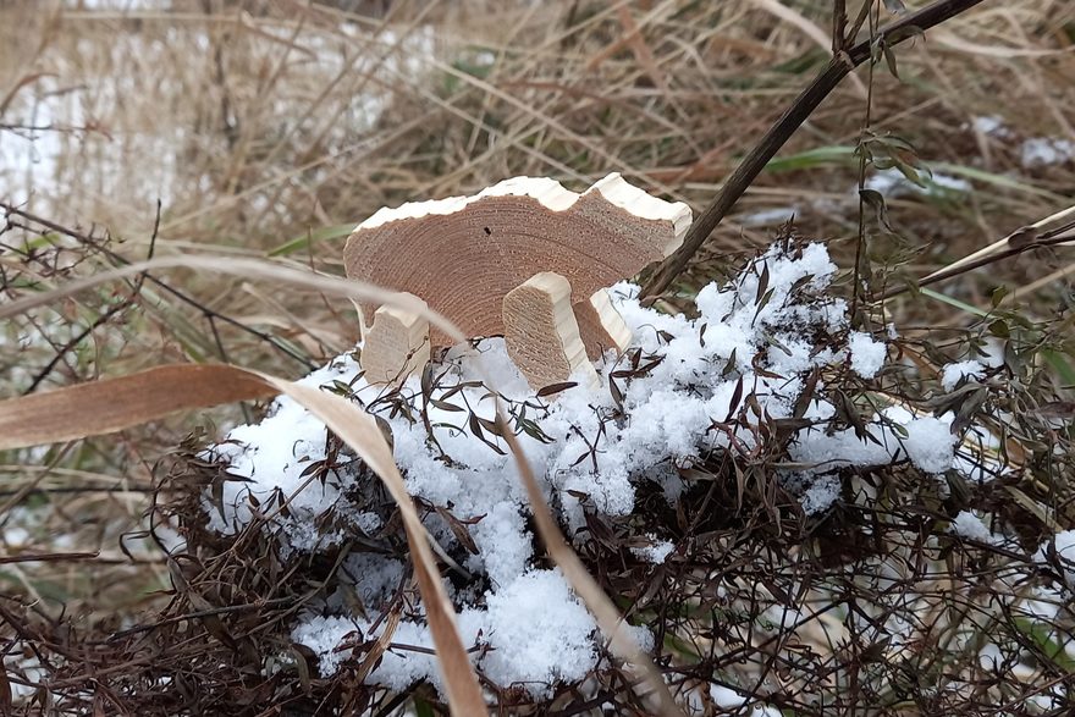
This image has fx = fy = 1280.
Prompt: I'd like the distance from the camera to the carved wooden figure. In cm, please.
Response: 39.4 centimetres

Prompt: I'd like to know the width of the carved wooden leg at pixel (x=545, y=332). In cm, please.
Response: 2.2 centimetres

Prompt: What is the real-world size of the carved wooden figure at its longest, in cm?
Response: 10.0 centimetres

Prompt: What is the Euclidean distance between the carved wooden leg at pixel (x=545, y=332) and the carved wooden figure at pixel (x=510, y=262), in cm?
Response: 2.8 centimetres

